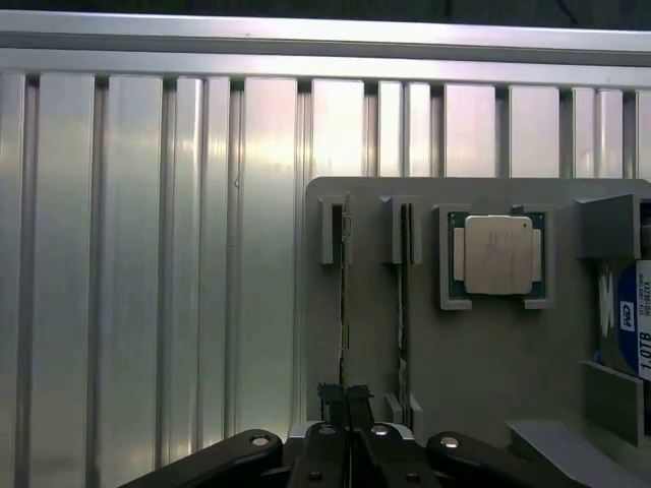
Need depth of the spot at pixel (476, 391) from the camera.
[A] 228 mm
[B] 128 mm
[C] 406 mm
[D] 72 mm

A

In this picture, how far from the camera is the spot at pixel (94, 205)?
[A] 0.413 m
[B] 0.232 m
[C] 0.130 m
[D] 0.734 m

B

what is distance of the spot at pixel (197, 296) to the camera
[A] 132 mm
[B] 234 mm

B

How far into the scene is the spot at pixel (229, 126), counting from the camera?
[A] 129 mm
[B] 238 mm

B

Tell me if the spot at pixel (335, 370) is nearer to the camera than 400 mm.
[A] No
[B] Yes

B

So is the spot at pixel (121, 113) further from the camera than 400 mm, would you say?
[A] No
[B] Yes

A

